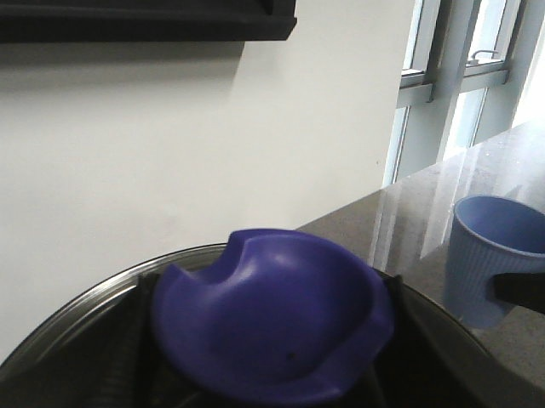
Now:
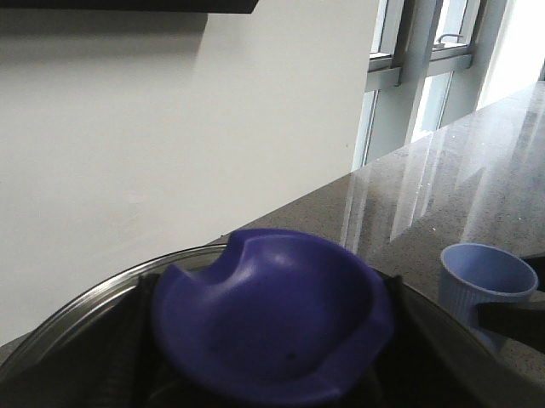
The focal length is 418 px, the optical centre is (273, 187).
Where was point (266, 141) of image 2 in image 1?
[298, 158]
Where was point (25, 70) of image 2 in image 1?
[81, 94]
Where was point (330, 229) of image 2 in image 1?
[359, 244]
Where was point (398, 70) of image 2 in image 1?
[430, 86]
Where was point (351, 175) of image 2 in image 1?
[381, 192]
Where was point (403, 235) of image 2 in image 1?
[433, 254]
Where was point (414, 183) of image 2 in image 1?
[446, 201]
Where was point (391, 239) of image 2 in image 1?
[421, 256]
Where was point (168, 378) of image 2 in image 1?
on the gripper
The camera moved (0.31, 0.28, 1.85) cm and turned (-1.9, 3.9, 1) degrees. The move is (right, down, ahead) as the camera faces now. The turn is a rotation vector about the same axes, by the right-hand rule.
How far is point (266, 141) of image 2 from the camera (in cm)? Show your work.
Match in image 1: (298, 158)
Lens distortion: small
Without the rotation = (298, 158) rotated by (1.9, -3.9, -1) degrees = (269, 144)
Disparity in x = 269 - 266 = 3 px, too small to triangulate
Estimated depth ~ 59.7 cm
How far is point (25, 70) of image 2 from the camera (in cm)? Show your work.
Match in image 1: (81, 94)
Lens distortion: small
Without the rotation = (81, 94) rotated by (1.9, -3.9, -1) degrees = (42, 80)
Disparity in x = 42 - 25 = 17 px
Pixels from centre = 42 - 273 = -231 px
Depth = (focal length * move right - pixels from centre * move ahead) / disparity = (418 * 0.31 - (-231) * 1.85) / 17 = (129.58 - (-427.35)) / 17 = 556.93 / 17 = 32.8 cm
